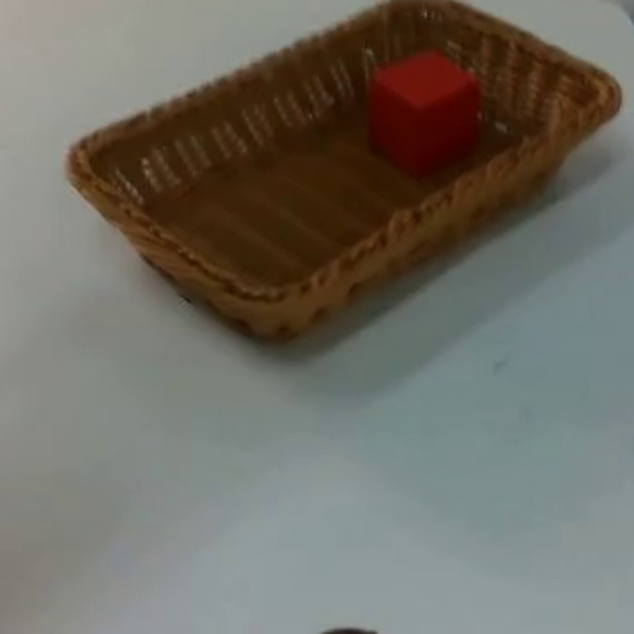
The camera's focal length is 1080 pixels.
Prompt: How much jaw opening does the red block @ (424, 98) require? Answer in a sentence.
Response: The breadth of the red block @ (424, 98) is about 0.066 meters.

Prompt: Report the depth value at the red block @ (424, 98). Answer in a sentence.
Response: The range from the camera to the red block @ (424, 98) is 0.633 meters.

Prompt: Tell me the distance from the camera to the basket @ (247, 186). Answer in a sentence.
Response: The basket @ (247, 186) is at a depth of 0.669 meters.

